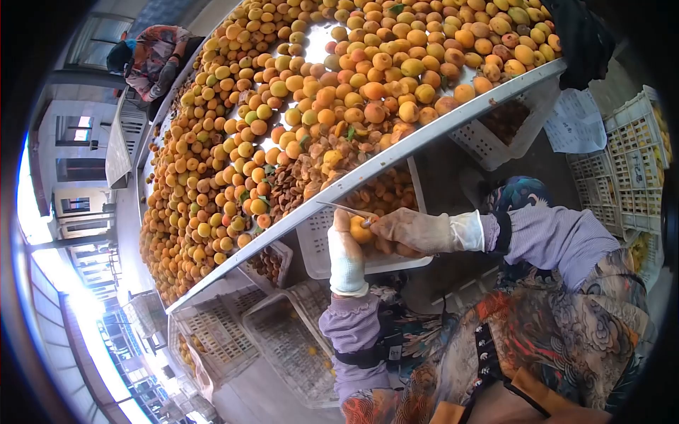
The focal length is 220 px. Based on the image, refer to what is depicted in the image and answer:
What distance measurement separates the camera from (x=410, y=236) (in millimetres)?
270

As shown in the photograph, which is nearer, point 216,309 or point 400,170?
point 400,170

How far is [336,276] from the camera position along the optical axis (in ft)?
1.015

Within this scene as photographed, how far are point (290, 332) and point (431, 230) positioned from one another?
916 millimetres

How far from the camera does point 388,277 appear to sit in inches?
25.48

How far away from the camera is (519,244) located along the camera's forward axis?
8.66 inches

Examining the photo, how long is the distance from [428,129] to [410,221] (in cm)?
15.1

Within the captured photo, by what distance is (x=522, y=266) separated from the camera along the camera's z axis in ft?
0.957

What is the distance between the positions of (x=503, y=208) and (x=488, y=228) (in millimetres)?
124

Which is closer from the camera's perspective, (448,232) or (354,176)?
(448,232)

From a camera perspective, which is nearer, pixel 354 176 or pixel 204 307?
pixel 354 176

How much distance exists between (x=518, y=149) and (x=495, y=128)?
0.203 meters

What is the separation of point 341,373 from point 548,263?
0.359m

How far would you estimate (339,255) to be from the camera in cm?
30.1

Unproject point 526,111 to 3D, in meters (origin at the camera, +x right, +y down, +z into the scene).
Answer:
(0.659, -0.391, 0.524)

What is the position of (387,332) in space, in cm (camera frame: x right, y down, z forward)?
(7.6, 22.9, 38.5)

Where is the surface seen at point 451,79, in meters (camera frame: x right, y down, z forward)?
(0.191, -0.258, 0.313)

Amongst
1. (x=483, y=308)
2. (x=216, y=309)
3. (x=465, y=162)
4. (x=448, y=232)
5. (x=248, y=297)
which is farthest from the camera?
(x=248, y=297)

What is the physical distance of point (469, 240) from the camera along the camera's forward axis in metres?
0.252

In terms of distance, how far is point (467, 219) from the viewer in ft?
0.842

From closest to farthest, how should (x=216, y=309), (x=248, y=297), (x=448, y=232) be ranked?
1. (x=448, y=232)
2. (x=216, y=309)
3. (x=248, y=297)

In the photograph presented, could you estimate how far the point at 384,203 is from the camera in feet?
2.263

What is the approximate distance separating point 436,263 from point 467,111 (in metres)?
0.586
